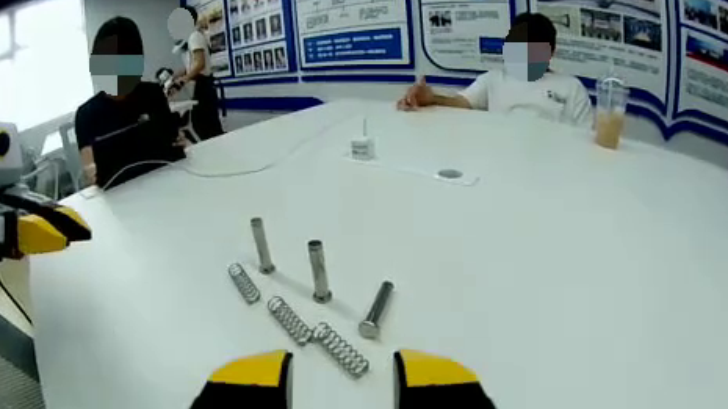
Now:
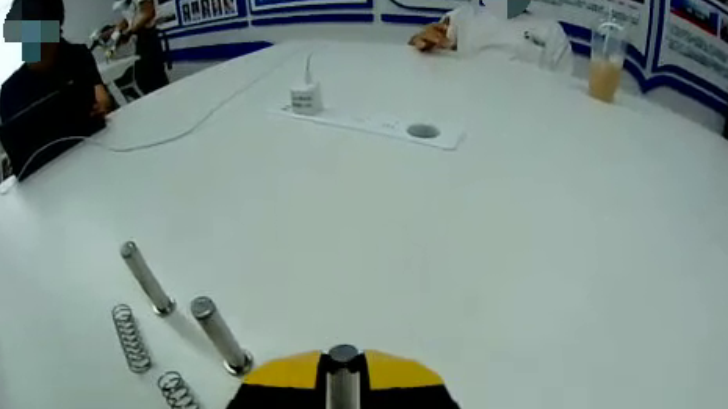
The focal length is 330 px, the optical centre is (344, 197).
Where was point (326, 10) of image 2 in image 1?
[372, 70]
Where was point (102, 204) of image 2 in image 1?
[203, 210]
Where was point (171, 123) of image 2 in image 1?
[251, 159]
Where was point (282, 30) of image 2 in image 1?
[331, 87]
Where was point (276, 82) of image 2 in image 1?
[339, 133]
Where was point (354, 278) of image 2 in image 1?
[401, 255]
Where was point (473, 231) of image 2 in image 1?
[481, 233]
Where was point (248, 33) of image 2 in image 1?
[298, 88]
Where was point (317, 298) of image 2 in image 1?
[377, 264]
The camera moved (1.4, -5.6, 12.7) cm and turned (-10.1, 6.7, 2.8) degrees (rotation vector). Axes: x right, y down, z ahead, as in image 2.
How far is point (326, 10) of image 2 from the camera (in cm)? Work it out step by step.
Match in image 1: (372, 70)
Lens distortion: too large to triangulate
Depth by eye ≈ 217.7 cm
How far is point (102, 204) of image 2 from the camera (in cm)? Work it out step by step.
Match in image 1: (203, 210)
Lens distortion: too large to triangulate
Depth by eye ≈ 30.8 cm
